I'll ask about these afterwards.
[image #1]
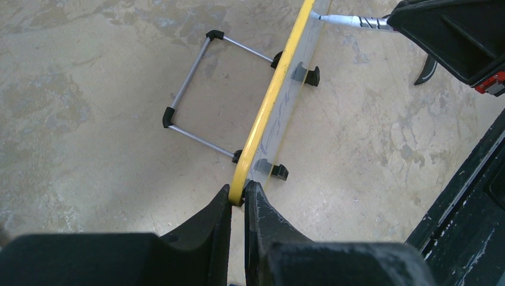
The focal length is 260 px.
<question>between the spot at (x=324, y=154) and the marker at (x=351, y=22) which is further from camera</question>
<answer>the spot at (x=324, y=154)</answer>
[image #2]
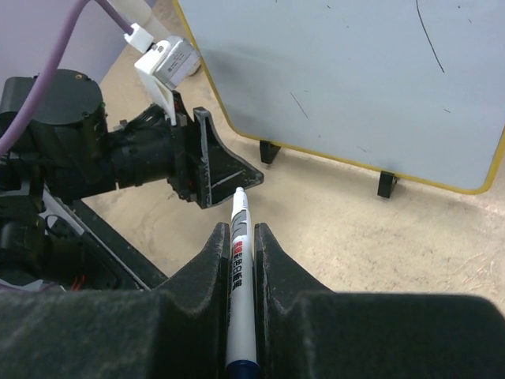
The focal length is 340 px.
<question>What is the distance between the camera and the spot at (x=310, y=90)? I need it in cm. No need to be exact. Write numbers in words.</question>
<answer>thirty-three centimetres</answer>
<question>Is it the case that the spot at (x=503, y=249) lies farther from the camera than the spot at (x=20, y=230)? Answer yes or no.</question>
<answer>no</answer>
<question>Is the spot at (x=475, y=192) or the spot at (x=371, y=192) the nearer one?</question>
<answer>the spot at (x=475, y=192)</answer>
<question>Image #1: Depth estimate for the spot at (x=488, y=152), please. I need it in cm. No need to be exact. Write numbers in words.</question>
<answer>forty-four centimetres</answer>
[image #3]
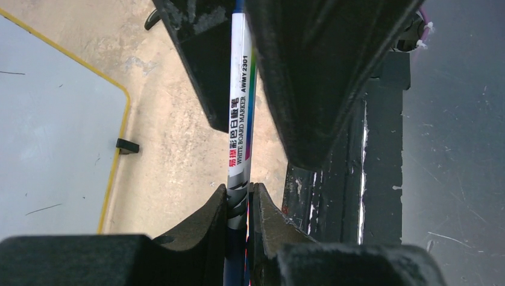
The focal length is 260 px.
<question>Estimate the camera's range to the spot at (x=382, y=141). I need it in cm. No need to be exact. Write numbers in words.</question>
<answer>thirty-four centimetres</answer>
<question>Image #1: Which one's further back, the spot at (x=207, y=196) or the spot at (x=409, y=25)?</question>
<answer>the spot at (x=207, y=196)</answer>
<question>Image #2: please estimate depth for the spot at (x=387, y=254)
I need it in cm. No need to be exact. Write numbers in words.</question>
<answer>thirty-four centimetres</answer>
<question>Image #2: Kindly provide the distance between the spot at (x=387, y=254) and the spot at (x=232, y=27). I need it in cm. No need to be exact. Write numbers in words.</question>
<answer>twenty-seven centimetres</answer>
